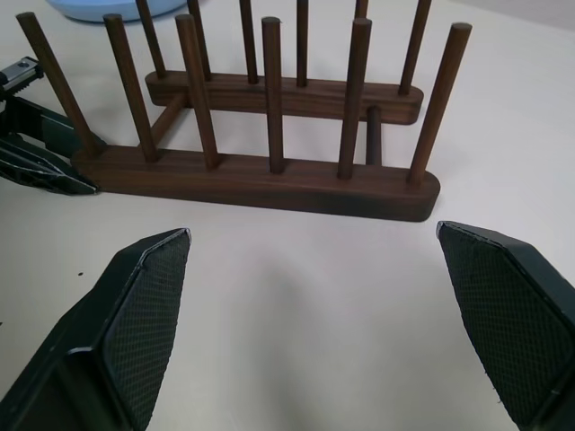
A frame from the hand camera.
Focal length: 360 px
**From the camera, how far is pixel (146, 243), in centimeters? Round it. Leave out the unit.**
8

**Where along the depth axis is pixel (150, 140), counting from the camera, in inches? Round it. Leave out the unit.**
8

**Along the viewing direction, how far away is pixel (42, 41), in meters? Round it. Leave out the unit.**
0.18

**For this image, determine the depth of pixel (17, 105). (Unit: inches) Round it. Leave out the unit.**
9

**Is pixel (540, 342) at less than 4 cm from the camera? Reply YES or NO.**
NO

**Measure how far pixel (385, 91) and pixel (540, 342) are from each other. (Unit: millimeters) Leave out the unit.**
234

